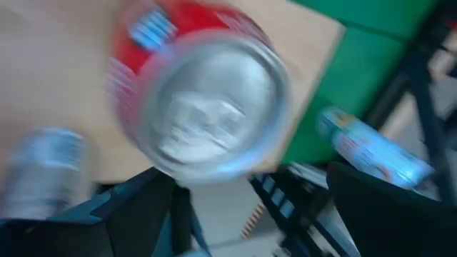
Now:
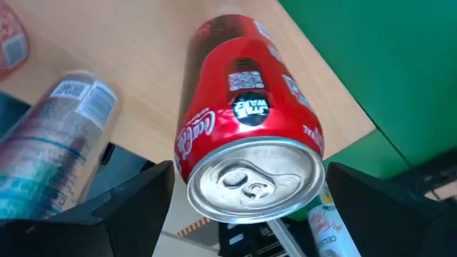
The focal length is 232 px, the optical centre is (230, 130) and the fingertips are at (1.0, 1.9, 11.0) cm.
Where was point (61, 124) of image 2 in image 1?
[32, 183]
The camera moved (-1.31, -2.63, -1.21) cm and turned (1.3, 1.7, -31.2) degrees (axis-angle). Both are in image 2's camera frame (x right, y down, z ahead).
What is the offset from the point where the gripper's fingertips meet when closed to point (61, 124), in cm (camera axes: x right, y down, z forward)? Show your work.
In image 1: (32, 183)
Lens distortion: small
Corrected for the turn = (32, 183) rotated by (-1.3, -1.7, 31.2) degrees = (20, 74)
Disparity in y = 74 − 124 = -50 px
Pixels from centre = 74 − 130 = -56 px
Depth = (focal length × move down − pixels from centre × move ahead) / disparity = (232 × (-2.63) − (-56) × (-1.21)) / (-50) = (-610.16 − 67.76) / (-50) = -677.92 / (-50) = 13.6 cm
Right of the camera ≈ -10.1 cm
Down from the camera ≈ -0.4 cm
From the fingertips = (right, down, depth) − fingertips = (-10.1, -0.4, 13.6) − (1.0, 1.9, 11.0) = (-11.1, -2.3, 2.6) cm
Between the fingers? no
